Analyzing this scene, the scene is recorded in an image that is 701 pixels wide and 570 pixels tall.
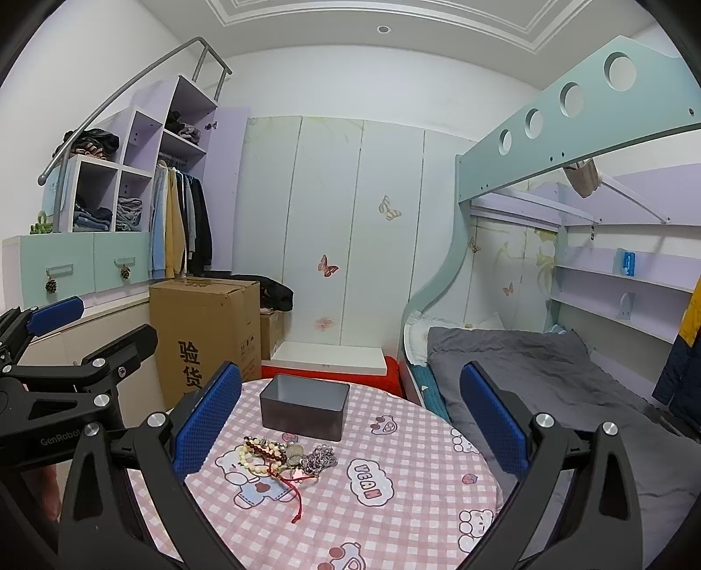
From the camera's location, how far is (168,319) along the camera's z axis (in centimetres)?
94.6

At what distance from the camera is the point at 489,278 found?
159.1 cm

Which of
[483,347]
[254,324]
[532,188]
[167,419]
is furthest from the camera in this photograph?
[532,188]

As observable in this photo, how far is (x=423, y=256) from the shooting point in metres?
1.593

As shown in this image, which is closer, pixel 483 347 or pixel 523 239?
pixel 483 347

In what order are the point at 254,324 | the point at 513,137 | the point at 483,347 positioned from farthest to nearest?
the point at 483,347 → the point at 254,324 → the point at 513,137

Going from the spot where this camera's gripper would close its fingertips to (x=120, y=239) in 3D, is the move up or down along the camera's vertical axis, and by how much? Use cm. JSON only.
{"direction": "up", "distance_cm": 23.1}

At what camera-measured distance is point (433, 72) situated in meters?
1.435

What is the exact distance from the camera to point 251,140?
4.927 ft

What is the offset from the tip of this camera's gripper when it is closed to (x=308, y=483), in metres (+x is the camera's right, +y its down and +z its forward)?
(-0.058, 0.237, 0.169)

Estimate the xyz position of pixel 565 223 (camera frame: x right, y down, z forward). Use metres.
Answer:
(1.548, -0.439, 1.457)

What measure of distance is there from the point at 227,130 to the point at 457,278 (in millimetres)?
1750

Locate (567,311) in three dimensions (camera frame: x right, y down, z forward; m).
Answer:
(1.548, 0.191, 1.469)

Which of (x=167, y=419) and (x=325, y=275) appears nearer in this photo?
(x=167, y=419)

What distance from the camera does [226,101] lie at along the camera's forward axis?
4.826 ft

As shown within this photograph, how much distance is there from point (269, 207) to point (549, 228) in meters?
1.898

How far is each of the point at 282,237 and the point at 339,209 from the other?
38.0 cm

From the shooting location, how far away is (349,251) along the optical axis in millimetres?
1601

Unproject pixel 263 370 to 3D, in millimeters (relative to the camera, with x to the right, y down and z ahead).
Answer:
(-452, 451, 1335)

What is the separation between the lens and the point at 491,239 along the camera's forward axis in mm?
1555

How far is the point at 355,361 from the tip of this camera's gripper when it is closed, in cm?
136.6

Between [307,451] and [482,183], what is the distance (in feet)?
4.311

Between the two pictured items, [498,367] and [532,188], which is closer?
[498,367]

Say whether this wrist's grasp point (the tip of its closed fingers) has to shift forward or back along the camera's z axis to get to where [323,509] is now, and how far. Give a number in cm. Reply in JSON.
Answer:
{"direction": "forward", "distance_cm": 12.3}

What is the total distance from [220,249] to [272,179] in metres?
0.531

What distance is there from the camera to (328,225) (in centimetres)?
158.0

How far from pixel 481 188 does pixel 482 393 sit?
1.346 metres
